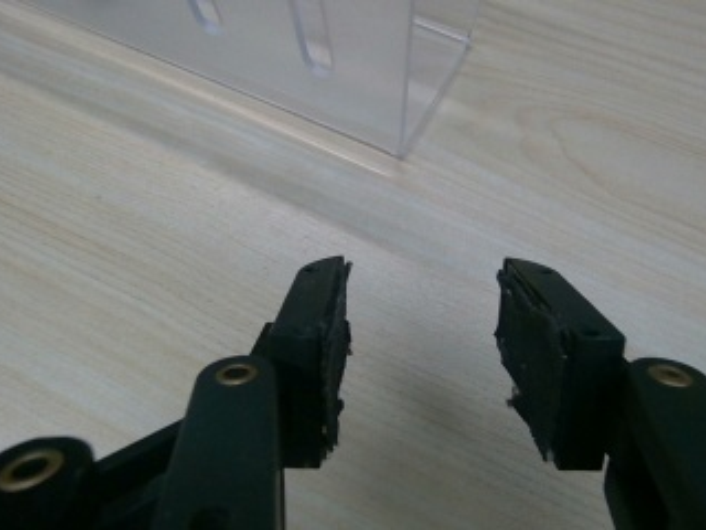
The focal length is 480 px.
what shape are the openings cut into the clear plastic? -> long, narrow slots with rounded ends
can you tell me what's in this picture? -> two black gripper fingers are held open over a light wood-look surface, with a clear plastic object with slots in it near the top.
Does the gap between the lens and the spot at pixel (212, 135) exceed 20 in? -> nope
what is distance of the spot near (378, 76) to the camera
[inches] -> 5.4 in
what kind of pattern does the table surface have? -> it has a pale, streaky wood grain pattern.
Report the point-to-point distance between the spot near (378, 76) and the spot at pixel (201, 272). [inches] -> 3.1 in
